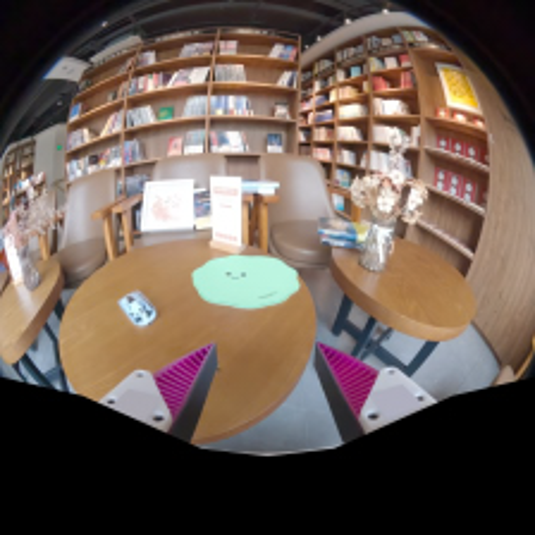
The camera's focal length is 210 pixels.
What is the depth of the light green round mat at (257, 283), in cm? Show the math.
Physical size ≈ 23.8 cm
Edges: (194, 283), (297, 283)
Apparent size = 297 - 194 = 103 px
Depth = focal length × physical size / apparent size = 210 × 23.8 / 103 = 48.5 cm
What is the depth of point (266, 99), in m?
1.759
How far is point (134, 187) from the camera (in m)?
1.637
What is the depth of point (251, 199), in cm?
86.4
